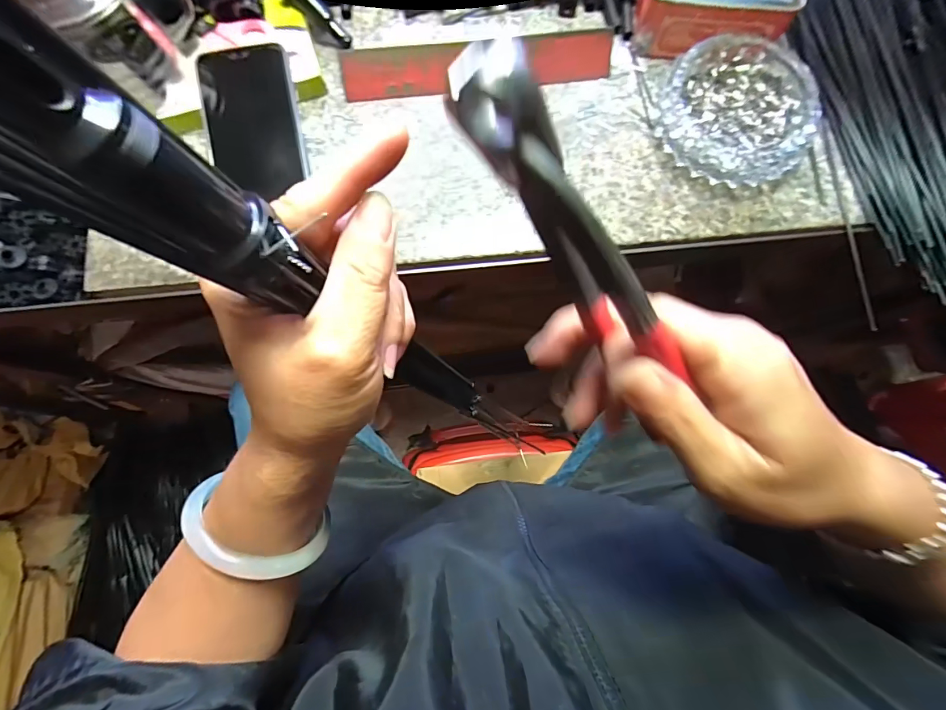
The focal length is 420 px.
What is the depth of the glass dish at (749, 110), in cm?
34.3
